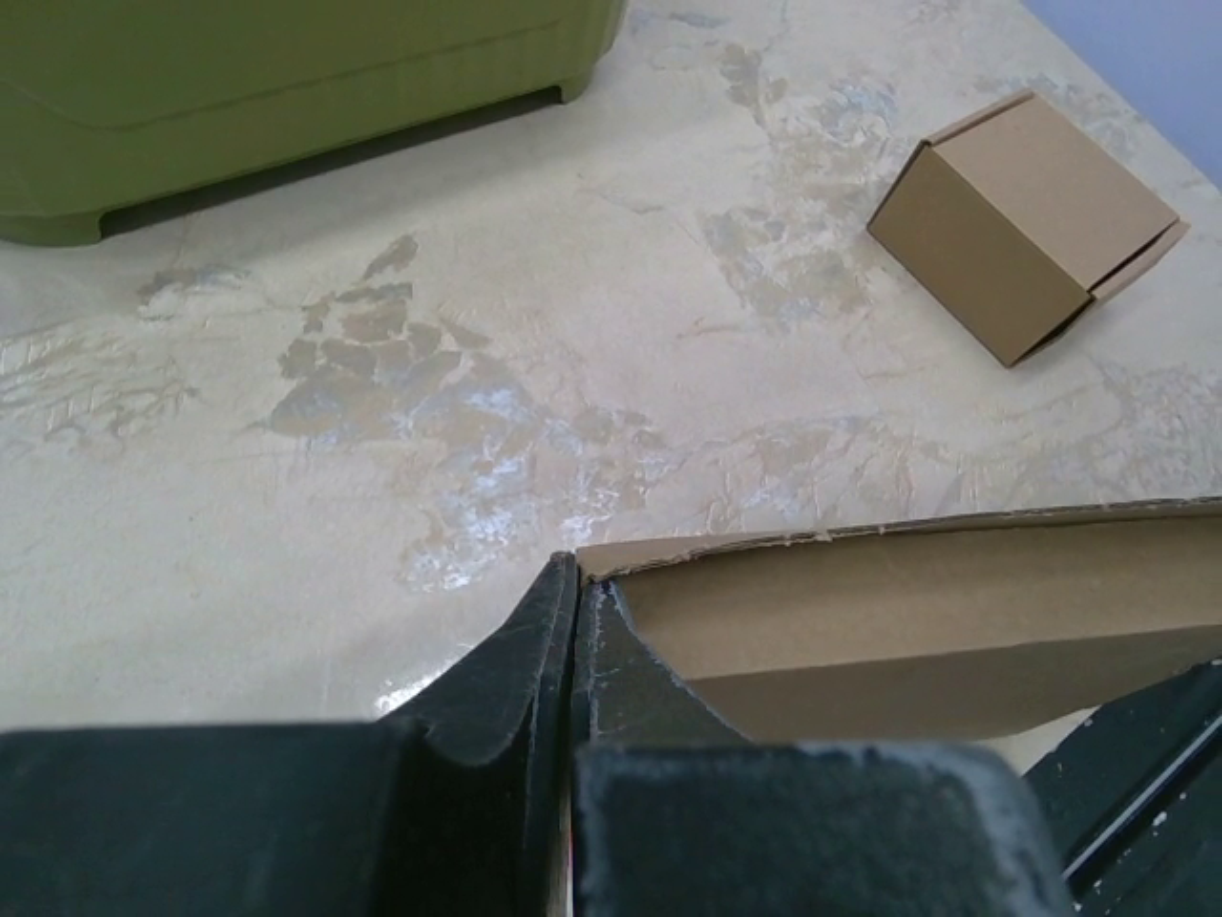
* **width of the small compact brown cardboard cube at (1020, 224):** 114 mm
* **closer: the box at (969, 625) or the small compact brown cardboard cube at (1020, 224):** the box
